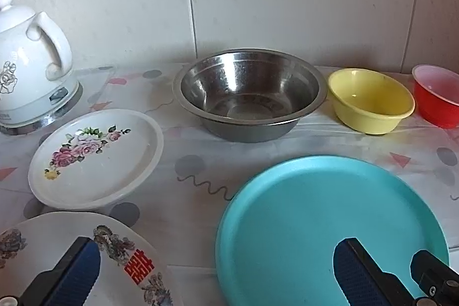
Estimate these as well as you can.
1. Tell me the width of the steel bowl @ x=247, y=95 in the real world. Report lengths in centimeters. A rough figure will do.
16 cm.
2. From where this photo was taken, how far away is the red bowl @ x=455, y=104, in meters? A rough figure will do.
0.29 m.
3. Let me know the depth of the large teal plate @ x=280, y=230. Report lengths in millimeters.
250 mm.
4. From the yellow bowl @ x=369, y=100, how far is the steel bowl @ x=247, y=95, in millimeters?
170 mm.
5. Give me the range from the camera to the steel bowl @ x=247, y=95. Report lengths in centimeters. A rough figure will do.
41 cm.
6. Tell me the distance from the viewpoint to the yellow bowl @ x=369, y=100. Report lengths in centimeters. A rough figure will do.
38 cm.
